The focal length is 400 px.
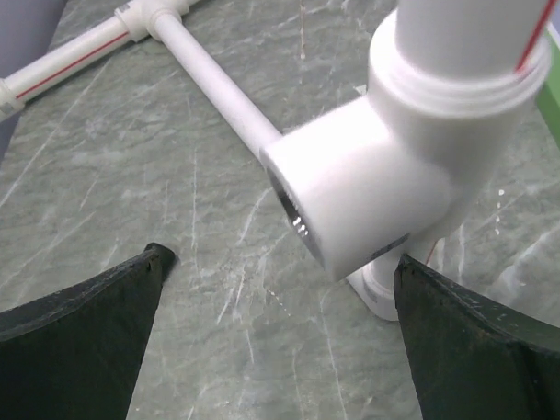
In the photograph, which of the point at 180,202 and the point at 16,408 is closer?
the point at 16,408

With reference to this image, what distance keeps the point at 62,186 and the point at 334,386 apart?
26.8cm

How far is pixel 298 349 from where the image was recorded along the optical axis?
0.762ft

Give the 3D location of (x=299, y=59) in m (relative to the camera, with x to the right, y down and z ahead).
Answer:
(0.018, -0.134, 0.355)

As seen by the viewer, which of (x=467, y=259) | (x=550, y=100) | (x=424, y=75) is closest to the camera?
(x=424, y=75)

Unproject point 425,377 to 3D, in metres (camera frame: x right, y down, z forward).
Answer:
(0.042, 0.048, 0.111)

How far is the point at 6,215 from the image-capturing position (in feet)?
1.081

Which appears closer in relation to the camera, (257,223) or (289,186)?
(289,186)

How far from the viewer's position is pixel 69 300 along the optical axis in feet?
0.318

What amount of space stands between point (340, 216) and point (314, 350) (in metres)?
0.170

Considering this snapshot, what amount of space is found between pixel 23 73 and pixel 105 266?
225 mm

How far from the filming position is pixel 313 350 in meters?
0.230

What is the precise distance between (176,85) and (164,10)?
3.12 inches

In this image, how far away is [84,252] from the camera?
0.296 m

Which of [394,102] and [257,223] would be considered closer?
[394,102]

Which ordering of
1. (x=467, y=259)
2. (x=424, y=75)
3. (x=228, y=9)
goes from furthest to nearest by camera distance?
(x=228, y=9) → (x=467, y=259) → (x=424, y=75)

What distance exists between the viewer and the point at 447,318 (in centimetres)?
9.6

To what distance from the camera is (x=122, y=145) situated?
343mm

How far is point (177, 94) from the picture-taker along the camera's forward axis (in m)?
0.361

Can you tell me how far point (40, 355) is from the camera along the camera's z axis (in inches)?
3.15

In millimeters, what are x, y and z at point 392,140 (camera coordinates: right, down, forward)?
(22, -14, 78)

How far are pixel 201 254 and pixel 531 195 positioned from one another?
22.2cm

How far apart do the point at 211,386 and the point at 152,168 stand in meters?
0.176
